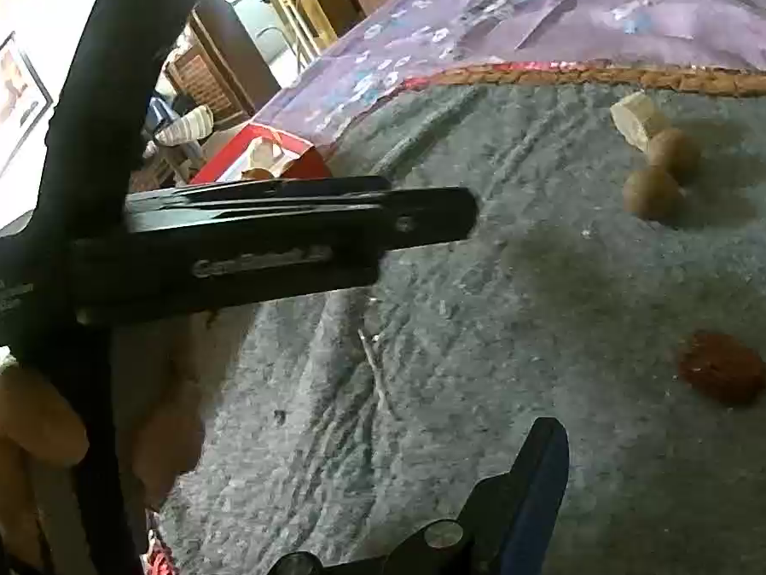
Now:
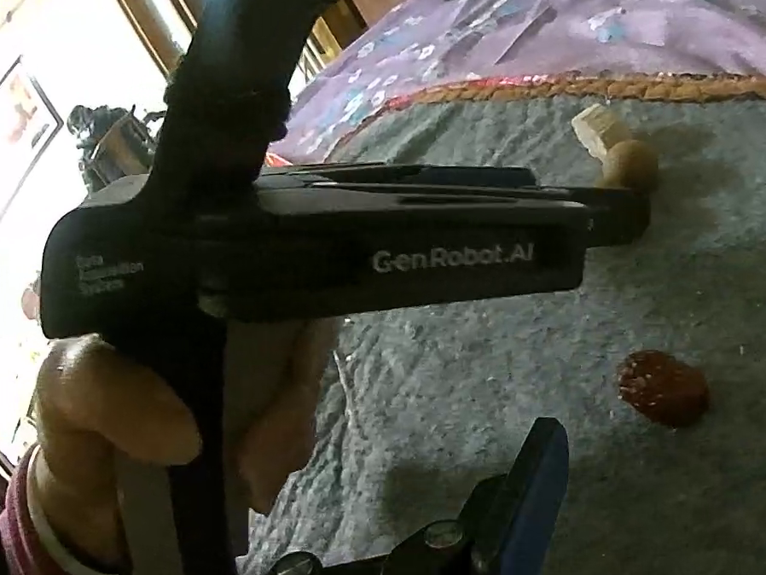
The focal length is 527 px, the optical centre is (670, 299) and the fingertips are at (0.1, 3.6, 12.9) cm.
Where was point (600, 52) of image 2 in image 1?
[627, 43]
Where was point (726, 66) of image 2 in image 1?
[755, 62]
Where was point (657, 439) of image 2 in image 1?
[714, 417]
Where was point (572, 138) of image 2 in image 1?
[608, 125]
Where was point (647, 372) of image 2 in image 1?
[707, 351]
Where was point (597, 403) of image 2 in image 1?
[652, 382]
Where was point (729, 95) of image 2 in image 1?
[765, 92]
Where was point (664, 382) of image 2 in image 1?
[722, 361]
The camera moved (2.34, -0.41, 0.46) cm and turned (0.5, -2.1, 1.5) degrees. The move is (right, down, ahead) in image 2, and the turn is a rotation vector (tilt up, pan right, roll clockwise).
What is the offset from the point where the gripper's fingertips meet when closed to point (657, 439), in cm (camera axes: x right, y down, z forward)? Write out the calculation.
Match in image 1: (714, 417)
Lens distortion: small
Without the rotation = (714, 417) rotated by (-0.5, 2.1, -1.5) degrees = (737, 421)
Parallax in x = 737 − 657 = 80 px
Pixels from centre = 737 − 670 = 67 px
Depth = (focal length × move right − pixels from centre × move ahead) / parallax = (527 × 2.34 − 67 × 0.46) / 80 = (1233.18 − 30.82) / 80 = 1202.36 / 80 = 15.0 cm
Right of the camera = (x − centre x) × depth / focal length = (657 − 670) × 15.0 / 527 = -0.4 cm
Down from the camera = (y − centre y) × depth / focal length = (439 − 299) × 15.0 / 527 = 4.0 cm
Offset = (right, down, depth) − fingertips = (-0.4, 4.0, 15.0) − (0.1, 3.6, 12.9) = (-0.5, 0.4, 2.1) cm
Would the fingertips close on that exact spot? no
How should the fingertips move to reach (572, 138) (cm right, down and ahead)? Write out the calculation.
Match in image 1: (608, 125)
Lens distortion: small
Without the rotation = (608, 125) rotated by (-0.5, 2.1, -1.5) degrees = (623, 132)
Parallax in x = 623 − 572 = 51 px
Pixels from centre = 623 − 670 = -47 px
Depth = (focal length × move right − pixels from centre × move ahead) / parallax = (527 × 2.34 − (-47) × 0.46) / 51 = (1233.18 − (-21.62)) / 51 = 1254.8 / 51 = 24.6 cm
Right of the camera ≈ -4.7 cm
Down from the camera ≈ -7.8 cm
Offset = (right, down, depth) − fingertips = (-4.7, -7.8, 24.6) − (0.1, 3.6, 12.9) = (-4.8, -11.4, 11.7) cm
Would the fingertips close on that exact spot? no
